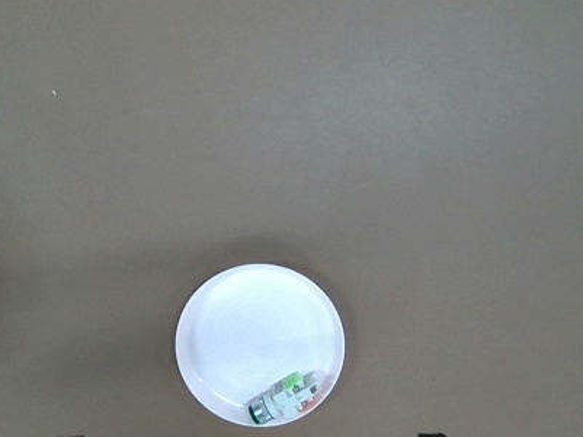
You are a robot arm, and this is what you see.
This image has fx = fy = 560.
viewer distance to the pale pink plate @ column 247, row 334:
24.3 inches
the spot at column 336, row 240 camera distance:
24.1 inches
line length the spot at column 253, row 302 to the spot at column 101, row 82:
11.2 inches
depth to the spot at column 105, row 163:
23.7 inches
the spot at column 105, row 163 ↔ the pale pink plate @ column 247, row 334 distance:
9.5 inches
